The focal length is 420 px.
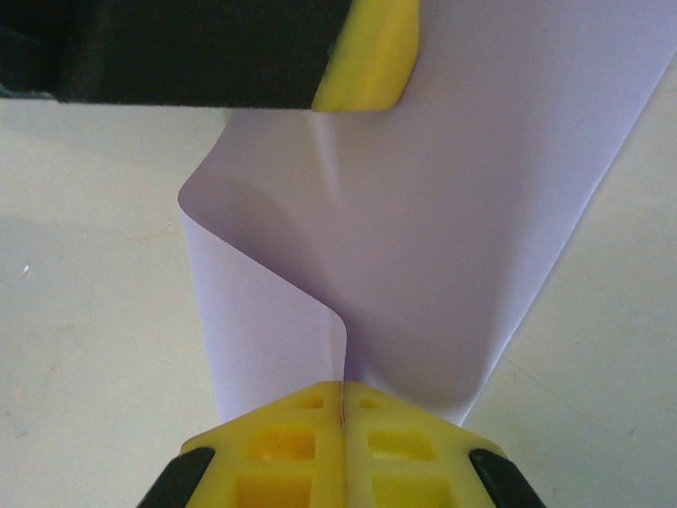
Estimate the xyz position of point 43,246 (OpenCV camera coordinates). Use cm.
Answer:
(-13.2, -0.4, 18.5)

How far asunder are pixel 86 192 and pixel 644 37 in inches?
7.30

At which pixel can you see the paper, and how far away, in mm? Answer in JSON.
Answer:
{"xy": [455, 243], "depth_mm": 91}

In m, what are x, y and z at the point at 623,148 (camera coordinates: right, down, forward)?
(0.053, -0.019, 0.076)

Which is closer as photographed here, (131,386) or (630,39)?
(630,39)

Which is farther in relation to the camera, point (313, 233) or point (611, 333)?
point (313, 233)

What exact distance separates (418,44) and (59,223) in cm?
16.6

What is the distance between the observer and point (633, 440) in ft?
0.239

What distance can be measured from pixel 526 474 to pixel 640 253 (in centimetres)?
4.7

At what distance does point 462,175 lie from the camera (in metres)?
0.091

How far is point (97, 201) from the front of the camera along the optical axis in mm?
164

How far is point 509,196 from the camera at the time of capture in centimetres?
8.6

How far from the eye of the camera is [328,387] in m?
0.086

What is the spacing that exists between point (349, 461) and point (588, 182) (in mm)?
66

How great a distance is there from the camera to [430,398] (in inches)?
3.62

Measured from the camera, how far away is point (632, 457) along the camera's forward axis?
2.87 inches

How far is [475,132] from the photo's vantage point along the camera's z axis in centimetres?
9.0

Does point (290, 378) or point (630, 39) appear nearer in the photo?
point (630, 39)
